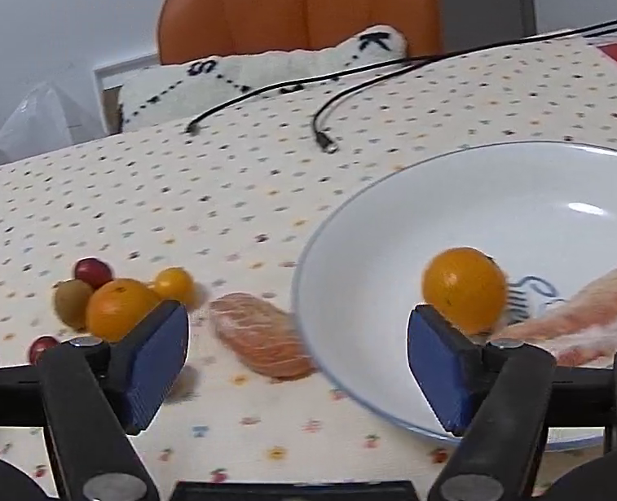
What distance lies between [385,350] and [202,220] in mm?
194

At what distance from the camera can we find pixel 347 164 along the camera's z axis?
17.26 inches

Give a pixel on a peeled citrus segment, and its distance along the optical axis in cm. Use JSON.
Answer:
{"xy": [262, 344], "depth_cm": 27.5}

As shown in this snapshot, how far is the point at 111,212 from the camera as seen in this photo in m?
0.454

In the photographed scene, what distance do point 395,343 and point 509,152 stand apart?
5.28 inches

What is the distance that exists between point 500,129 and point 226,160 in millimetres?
218

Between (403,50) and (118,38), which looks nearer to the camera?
(403,50)

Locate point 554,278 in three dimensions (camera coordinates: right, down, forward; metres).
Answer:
(0.121, 0.016, 0.284)

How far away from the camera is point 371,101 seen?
20.82 inches

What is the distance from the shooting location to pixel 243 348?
27.8 centimetres

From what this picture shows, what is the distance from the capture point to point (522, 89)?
1.587ft

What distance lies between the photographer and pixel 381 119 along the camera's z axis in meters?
0.494

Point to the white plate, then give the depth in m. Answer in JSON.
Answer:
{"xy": [563, 202], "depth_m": 0.311}

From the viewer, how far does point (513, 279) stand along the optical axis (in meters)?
0.291

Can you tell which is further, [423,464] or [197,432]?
[197,432]

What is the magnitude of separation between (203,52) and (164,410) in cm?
80.0

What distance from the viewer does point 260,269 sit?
35.6 cm

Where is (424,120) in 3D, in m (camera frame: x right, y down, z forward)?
(0.094, -0.104, 0.476)

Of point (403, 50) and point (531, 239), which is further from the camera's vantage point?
point (403, 50)
